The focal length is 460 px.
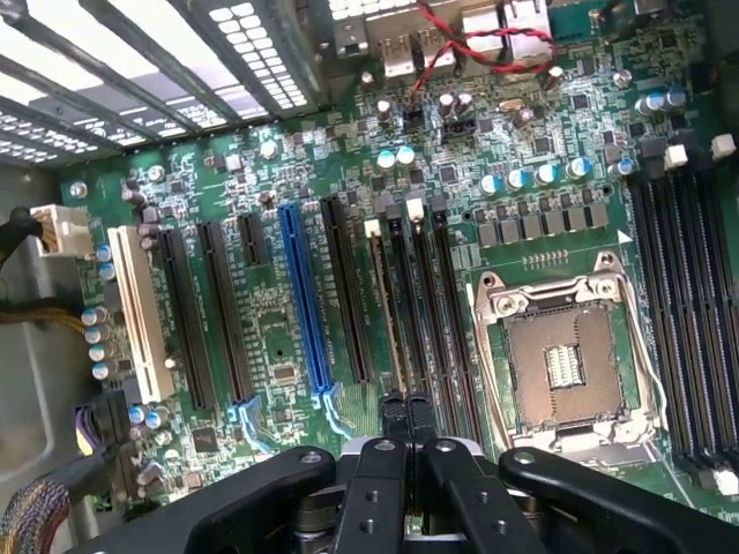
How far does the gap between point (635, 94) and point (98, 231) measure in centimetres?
27.0

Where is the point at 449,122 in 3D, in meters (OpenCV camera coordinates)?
(0.037, -0.072, 0.206)

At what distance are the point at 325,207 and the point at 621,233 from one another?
0.14m

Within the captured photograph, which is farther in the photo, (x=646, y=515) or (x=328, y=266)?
(x=328, y=266)

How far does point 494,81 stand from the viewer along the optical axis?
21.4 cm

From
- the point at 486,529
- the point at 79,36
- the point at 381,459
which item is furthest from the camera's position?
the point at 79,36

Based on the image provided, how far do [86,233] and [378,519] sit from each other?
21.4cm

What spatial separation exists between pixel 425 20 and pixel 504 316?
0.440 ft

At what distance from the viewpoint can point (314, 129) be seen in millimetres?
221

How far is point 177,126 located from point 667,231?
0.758ft

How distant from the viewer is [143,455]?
23.3 centimetres

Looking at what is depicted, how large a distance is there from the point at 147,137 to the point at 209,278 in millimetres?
74

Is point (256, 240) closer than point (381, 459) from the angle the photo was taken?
No

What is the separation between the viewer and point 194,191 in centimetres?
22.5

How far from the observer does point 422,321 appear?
219 millimetres

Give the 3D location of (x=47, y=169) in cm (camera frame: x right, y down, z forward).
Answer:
(-16.2, -5.7, 22.6)

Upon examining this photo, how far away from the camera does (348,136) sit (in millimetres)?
220

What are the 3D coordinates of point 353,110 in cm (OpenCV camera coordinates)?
(-0.7, -8.3, 21.9)

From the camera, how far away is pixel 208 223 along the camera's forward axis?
21.6 centimetres

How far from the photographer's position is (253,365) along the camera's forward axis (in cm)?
22.8

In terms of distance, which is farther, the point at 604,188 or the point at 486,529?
the point at 604,188

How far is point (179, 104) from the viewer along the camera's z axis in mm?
187

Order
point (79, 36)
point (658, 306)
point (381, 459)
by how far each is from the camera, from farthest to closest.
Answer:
1. point (658, 306)
2. point (79, 36)
3. point (381, 459)
